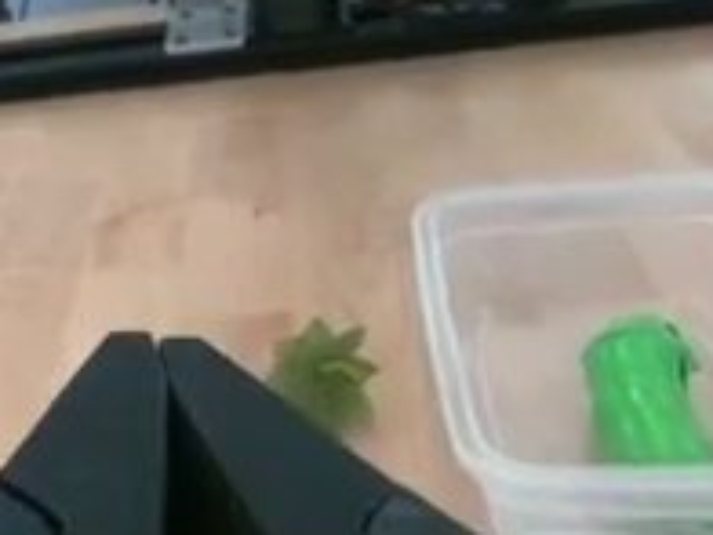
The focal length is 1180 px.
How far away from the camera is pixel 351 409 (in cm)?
42.0

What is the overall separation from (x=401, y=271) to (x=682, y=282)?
107 millimetres

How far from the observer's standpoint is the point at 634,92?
0.669m

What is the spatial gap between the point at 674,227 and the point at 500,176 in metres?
0.140

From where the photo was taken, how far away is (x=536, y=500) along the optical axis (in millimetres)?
329

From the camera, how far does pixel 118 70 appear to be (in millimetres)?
735

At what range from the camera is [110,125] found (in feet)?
2.268

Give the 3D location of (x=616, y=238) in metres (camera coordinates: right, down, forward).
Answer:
(0.091, -0.012, 0.468)

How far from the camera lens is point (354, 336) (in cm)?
42.0

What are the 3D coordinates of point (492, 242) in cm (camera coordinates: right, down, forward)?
(4.7, -1.0, 46.3)

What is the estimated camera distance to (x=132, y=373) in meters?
0.097

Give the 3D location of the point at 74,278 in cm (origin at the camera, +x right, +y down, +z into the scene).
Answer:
(-12.9, 0.6, 53.3)

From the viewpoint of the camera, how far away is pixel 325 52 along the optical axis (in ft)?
2.426

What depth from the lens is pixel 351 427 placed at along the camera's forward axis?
16.66 inches
